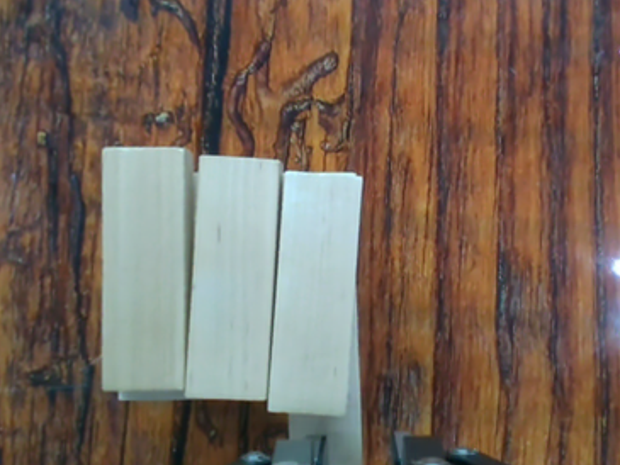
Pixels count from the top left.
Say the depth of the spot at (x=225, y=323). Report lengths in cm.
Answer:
It's roughly 23.8 centimetres from the lens.
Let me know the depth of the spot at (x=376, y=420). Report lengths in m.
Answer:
Around 0.322 metres.
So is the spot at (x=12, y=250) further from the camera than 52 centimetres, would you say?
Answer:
no
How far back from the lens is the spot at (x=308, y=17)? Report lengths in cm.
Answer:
32.9 centimetres.
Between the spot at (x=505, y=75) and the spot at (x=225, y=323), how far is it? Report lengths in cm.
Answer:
Roughly 16.8 centimetres.
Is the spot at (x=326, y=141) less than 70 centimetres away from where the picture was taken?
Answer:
yes
